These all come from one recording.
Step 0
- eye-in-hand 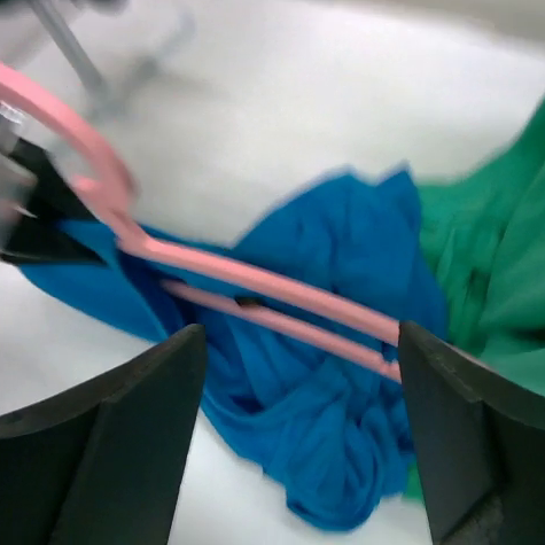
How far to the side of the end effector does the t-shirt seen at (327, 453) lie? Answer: 13 mm to the right
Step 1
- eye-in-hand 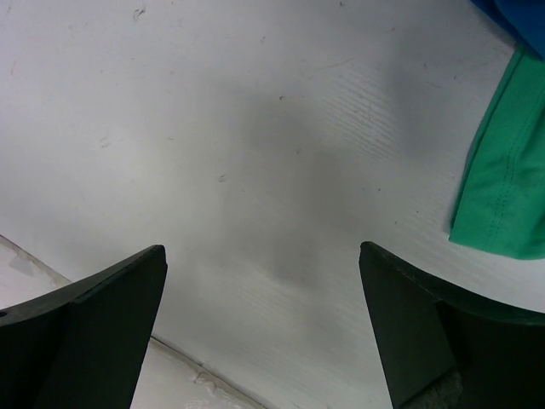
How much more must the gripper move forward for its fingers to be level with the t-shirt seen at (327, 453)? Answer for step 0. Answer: 38 mm
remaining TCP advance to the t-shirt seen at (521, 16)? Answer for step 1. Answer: 93 mm
